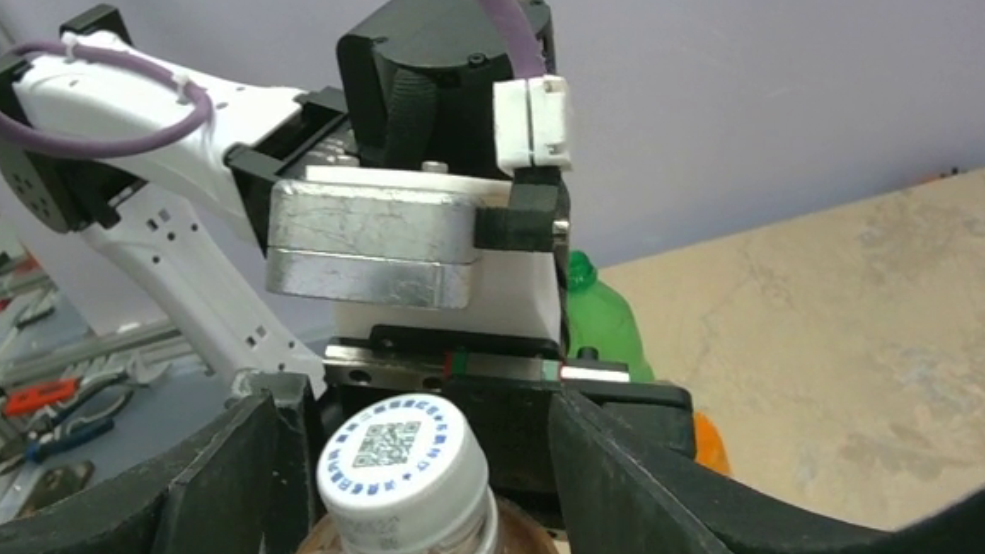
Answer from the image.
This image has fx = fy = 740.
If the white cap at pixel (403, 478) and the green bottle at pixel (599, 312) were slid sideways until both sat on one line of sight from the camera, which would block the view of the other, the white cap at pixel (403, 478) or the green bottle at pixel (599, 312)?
the white cap
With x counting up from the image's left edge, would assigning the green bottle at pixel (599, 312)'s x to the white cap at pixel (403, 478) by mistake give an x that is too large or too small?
too large
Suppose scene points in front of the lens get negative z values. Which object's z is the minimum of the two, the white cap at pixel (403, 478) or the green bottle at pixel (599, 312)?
the green bottle
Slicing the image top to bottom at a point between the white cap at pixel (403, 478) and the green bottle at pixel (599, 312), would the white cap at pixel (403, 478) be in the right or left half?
left
